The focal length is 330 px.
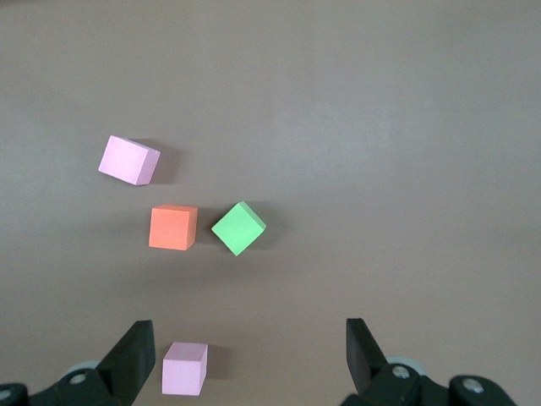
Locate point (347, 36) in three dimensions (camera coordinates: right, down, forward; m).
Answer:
(0.125, -0.278, 0.540)

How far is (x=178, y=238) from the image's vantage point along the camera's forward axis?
0.51 m

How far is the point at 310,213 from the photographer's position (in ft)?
1.86

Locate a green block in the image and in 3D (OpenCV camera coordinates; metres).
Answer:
[238,229], at (-0.052, 0.039, 0.511)

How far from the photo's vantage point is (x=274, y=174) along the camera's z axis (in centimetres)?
56.2

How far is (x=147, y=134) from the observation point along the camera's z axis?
558 mm

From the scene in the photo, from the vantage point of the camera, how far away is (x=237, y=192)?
56.5 cm

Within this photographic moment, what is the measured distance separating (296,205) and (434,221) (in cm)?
24.1

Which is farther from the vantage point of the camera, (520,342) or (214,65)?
(520,342)

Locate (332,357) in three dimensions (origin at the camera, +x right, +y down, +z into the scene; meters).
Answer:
(0.109, 0.277, 0.589)

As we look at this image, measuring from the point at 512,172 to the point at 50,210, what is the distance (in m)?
0.81

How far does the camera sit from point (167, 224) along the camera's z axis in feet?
1.68

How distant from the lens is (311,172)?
0.56m

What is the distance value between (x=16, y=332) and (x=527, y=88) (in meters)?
0.99

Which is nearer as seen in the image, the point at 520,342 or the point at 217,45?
the point at 217,45

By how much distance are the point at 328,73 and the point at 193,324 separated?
0.50 m

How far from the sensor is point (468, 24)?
53.6cm

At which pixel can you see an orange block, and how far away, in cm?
(174, 227), 51.1 cm
